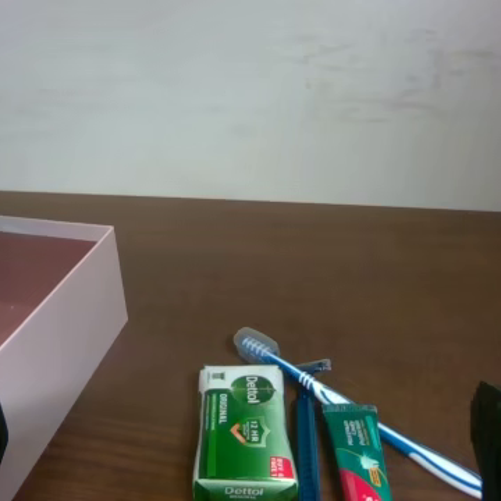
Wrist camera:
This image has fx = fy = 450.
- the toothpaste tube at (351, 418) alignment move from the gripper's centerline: Right 8.0 cm, down 14.1 cm
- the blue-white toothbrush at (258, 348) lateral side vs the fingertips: Right
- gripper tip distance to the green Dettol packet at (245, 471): 16.4 cm
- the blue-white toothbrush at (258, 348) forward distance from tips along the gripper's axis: 20.1 cm
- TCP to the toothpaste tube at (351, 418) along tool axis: 14.0 cm
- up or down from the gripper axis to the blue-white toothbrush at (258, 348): Down
